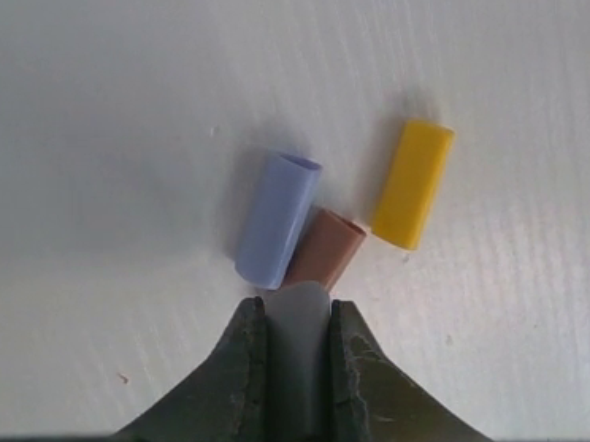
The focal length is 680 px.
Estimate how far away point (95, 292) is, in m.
0.15
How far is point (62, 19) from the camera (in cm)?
12.8
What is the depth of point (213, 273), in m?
0.16
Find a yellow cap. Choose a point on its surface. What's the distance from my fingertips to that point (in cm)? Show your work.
Where the fingertips would meet: pixel (302, 312), depth ≈ 14.9 cm
Yellow cap: pixel (425, 140), depth ≈ 16.2 cm
Forward = object depth - fingertip depth = 16.2 - 14.9 = 1.3 cm
Right of the fingertips ≈ 2.9 cm
Down from the fingertips ≈ -3.9 cm
Distance = √(forward² + right² + down²) = √(1.3² + 2.9² + (-3.9)²) = 5.0 cm
